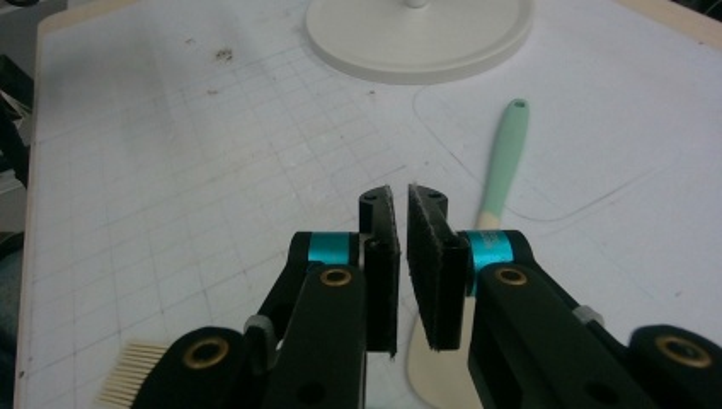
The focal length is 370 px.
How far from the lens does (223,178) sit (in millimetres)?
254

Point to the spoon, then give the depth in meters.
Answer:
[501,166], 0.229 meters

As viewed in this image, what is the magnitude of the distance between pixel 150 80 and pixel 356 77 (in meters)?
0.189

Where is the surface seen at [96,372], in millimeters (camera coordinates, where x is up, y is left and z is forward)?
(-85, 134, 186)

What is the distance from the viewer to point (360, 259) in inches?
3.15

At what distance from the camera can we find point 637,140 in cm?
23.6

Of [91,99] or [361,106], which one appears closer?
[361,106]

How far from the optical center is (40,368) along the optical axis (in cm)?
19.0

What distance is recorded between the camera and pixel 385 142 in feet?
0.844

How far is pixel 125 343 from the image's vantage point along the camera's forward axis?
193mm

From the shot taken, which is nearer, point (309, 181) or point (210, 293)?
point (210, 293)

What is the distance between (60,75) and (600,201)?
1.535 feet

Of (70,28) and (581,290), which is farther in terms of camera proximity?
(70,28)

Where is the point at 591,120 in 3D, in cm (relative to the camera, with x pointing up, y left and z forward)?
(5.7, -15.7, 25.0)

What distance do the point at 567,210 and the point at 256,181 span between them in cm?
19.4

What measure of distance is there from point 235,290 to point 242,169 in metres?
0.090

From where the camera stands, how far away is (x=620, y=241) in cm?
19.8

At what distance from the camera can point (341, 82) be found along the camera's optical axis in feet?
0.987
